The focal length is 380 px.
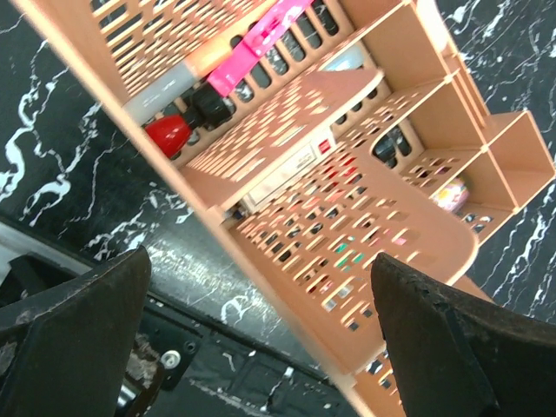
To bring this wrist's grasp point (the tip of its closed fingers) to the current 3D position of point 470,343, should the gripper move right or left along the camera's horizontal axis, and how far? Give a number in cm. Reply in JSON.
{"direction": "right", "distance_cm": 4.8}

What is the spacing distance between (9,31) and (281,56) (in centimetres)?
25.0

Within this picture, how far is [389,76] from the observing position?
0.412m

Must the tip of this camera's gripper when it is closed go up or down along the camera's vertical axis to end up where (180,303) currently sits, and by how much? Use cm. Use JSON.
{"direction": "down", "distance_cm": 8.2}

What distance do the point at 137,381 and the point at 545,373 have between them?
0.858 ft

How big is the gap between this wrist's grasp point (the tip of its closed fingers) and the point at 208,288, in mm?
268

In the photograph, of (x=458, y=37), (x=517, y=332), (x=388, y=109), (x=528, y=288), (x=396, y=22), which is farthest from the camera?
(x=528, y=288)

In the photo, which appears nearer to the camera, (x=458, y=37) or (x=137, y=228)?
(x=137, y=228)

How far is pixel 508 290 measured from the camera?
532 millimetres

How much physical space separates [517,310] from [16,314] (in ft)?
2.042

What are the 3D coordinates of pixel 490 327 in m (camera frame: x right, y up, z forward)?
(0.041, -0.023, 0.073)

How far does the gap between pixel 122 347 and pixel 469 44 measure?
0.505 metres

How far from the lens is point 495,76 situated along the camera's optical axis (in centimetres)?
47.8

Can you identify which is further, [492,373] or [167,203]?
[167,203]

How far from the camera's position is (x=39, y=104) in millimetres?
329

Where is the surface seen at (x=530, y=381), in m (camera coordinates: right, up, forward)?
(0.041, -0.028, 0.061)

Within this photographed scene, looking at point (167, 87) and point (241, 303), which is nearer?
point (167, 87)

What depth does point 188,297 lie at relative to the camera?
394 mm

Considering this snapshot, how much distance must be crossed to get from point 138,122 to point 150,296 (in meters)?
0.178

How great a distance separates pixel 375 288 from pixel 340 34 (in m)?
0.340

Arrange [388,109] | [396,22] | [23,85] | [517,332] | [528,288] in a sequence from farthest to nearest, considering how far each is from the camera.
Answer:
[528,288] > [388,109] > [396,22] > [23,85] > [517,332]

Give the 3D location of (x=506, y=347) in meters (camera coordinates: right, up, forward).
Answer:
(0.040, -0.025, 0.067)

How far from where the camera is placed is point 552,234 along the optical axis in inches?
21.40

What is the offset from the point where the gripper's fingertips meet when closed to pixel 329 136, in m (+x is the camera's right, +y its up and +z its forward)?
(0.058, 0.089, 0.218)

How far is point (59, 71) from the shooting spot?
331 millimetres

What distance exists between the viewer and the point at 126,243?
1.208 ft

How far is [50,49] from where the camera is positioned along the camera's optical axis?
1.073ft
